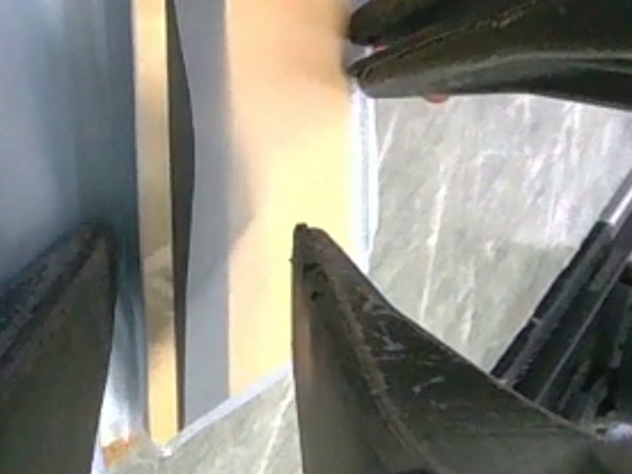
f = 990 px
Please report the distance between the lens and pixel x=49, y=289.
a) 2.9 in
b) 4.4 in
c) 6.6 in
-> b)
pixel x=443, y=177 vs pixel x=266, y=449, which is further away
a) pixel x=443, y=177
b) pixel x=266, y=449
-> a)
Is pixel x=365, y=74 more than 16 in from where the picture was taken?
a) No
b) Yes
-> a)
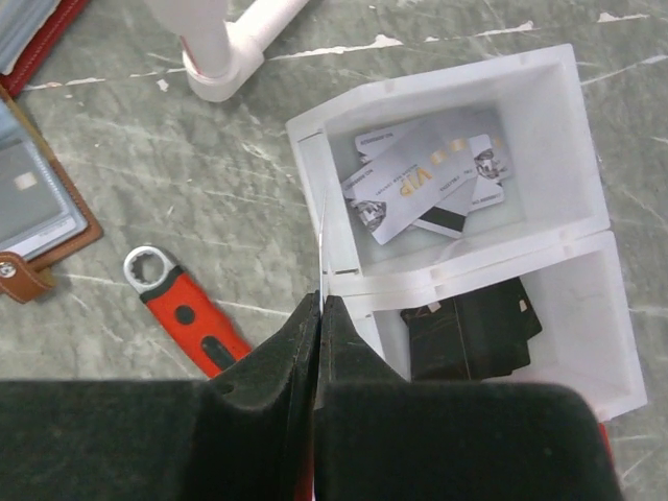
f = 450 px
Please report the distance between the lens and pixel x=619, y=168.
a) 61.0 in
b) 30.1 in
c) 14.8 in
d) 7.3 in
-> c)
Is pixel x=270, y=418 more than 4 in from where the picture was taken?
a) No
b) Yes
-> a)
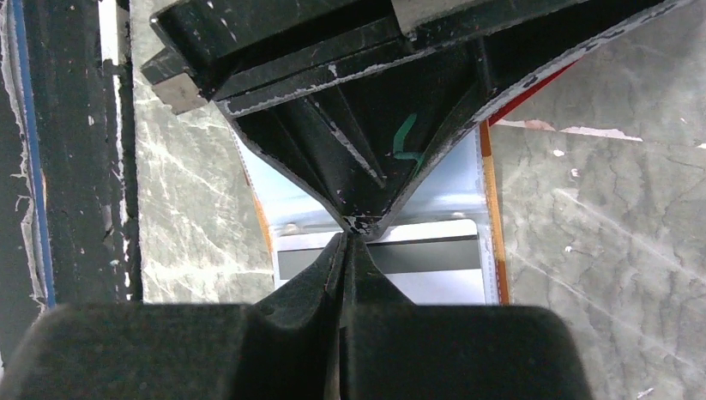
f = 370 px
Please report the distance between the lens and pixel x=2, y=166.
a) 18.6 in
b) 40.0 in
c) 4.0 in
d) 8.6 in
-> d)
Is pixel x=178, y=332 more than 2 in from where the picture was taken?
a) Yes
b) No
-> b)
